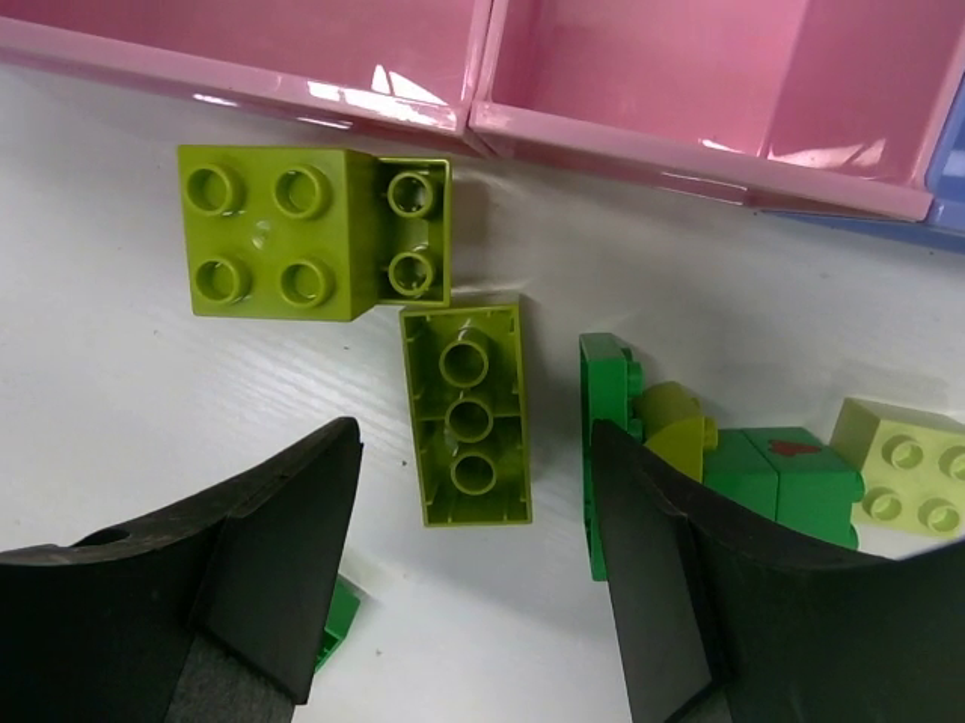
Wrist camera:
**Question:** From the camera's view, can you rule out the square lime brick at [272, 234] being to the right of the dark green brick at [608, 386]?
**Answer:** Yes.

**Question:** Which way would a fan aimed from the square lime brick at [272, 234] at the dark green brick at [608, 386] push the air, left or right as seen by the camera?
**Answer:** Right.

